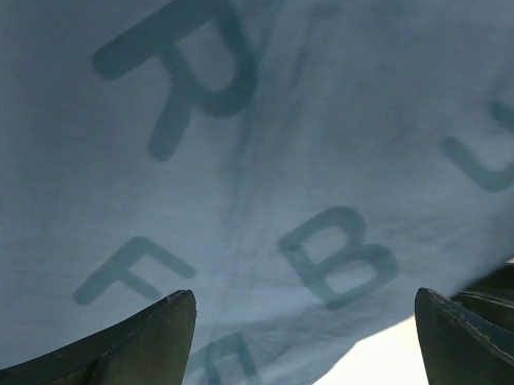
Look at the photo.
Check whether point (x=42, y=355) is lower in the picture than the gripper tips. yes
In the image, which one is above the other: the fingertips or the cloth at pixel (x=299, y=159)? the cloth at pixel (x=299, y=159)
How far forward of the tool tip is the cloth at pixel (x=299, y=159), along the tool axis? approximately 7.7 cm
